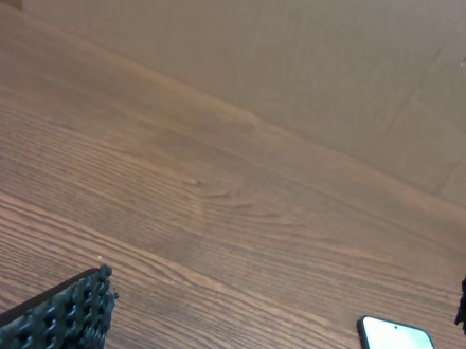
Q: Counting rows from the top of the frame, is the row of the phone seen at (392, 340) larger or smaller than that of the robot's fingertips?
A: Larger.
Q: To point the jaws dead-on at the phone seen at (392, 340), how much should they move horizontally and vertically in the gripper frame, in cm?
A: 10.6 centimetres to the right, 20.6 centimetres down.
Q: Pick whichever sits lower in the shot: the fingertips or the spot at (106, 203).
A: The fingertips.
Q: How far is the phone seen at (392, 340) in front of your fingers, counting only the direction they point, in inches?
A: Roughly 5.5 inches.
